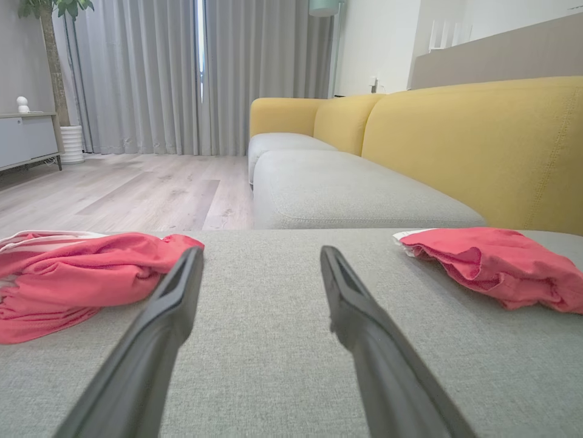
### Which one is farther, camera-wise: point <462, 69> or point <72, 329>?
Point <462, 69>.

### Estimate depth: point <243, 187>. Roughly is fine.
2.3 m.

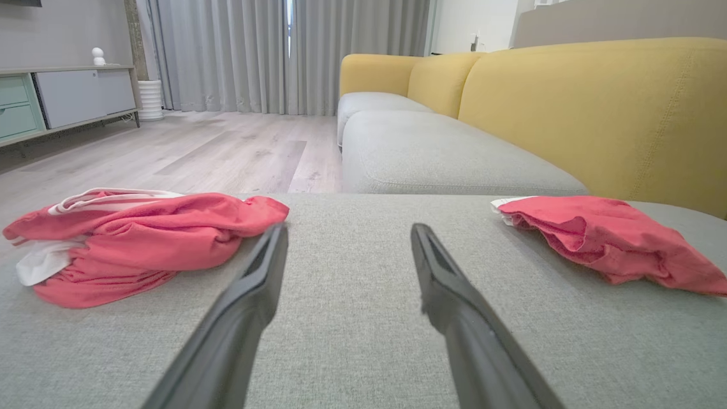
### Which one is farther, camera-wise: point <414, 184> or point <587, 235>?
Point <414, 184>.

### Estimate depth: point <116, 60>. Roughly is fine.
2.7 m.

